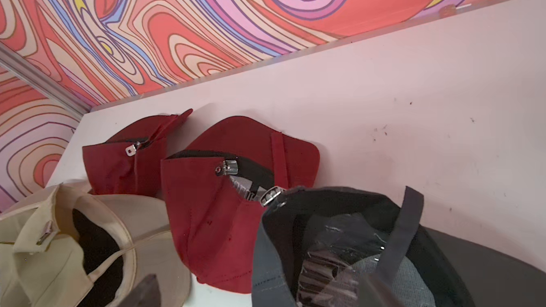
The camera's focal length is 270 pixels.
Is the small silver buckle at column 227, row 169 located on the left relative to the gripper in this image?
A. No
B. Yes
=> B
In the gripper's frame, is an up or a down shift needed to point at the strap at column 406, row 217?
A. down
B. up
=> A
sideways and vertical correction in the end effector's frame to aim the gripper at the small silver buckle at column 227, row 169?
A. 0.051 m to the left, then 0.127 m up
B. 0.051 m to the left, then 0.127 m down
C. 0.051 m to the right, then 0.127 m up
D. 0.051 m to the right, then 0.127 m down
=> B
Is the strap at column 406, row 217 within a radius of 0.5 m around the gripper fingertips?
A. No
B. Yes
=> B
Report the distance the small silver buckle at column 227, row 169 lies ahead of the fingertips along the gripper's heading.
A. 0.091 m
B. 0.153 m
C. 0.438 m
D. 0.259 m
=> D
